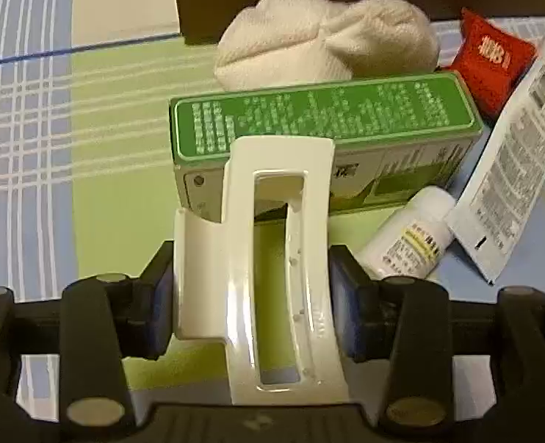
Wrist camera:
Depth comparison between pixel (404, 16) and pixel (485, 110): which is farther?

Pixel (485, 110)

Checking: how far is pixel (103, 357) from my camera right now? Report lengths in mm.

77 millimetres

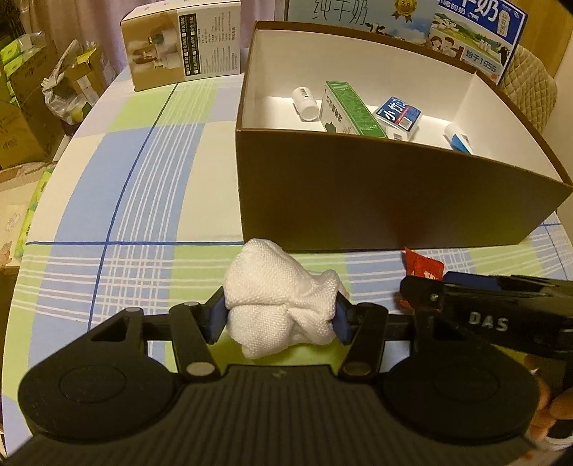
Depth comparison between pixel (127, 128) and pixel (187, 210): which is farther?

Pixel (127, 128)

Checking: how far is pixel (290, 37) from my camera right now? Report lengths in mm.

271 millimetres

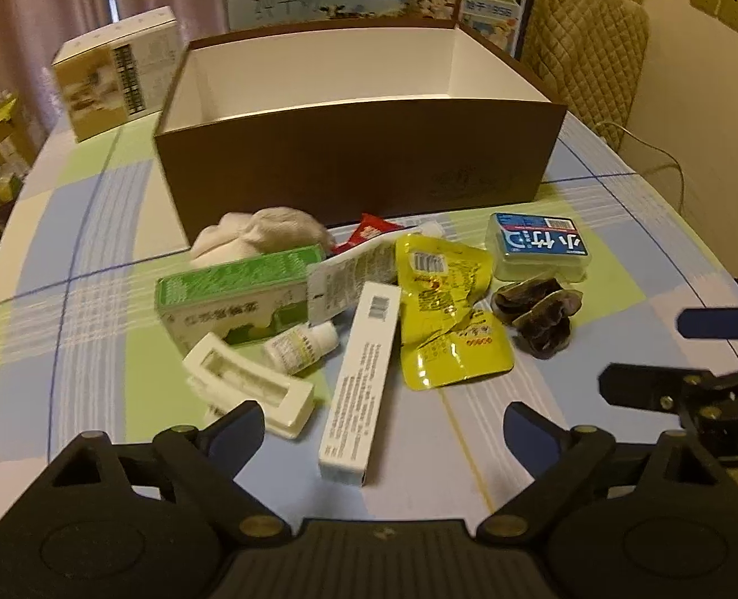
Depth comparison between pixel (298, 32) and pixel (287, 307): which is farther?

Pixel (298, 32)

Checking: how far is pixel (346, 23) from my camera right now? Report lengths in mm.

426 millimetres

